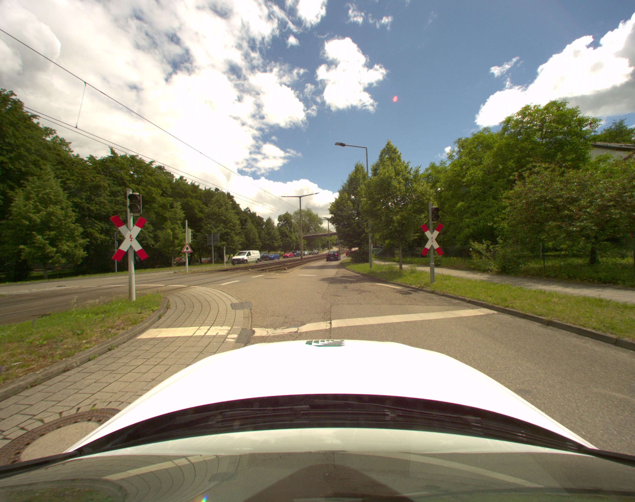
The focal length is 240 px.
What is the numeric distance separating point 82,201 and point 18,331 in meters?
24.6

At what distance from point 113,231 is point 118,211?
2281 mm

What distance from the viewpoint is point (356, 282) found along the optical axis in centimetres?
1108

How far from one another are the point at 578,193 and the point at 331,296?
9.62 metres

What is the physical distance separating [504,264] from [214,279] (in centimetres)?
1470

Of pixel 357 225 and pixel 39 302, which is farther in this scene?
pixel 357 225

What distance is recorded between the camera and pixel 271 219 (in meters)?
57.0

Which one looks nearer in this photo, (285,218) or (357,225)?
(357,225)

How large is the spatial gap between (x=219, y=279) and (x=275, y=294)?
6.36 m

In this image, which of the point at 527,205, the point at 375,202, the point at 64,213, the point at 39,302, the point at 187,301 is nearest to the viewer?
the point at 187,301

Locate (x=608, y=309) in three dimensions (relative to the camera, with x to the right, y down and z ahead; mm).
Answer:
(5738, 1191, 4751)

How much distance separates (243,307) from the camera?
653 centimetres

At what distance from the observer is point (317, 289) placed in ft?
30.1

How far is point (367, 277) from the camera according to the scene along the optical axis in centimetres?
1310

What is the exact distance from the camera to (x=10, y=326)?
4.70 meters

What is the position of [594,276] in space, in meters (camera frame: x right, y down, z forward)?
(8.93, 0.87, 7.79)

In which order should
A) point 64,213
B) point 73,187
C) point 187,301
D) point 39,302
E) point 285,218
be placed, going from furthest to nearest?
point 285,218
point 73,187
point 64,213
point 39,302
point 187,301

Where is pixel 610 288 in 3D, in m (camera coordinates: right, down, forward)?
(7.96, 1.06, 6.56)

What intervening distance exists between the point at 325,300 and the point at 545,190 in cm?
923

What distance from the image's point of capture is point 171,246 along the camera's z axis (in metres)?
27.3

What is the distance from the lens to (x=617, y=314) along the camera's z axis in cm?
449

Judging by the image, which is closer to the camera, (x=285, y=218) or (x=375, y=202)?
(x=375, y=202)

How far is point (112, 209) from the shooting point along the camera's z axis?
82.7 ft
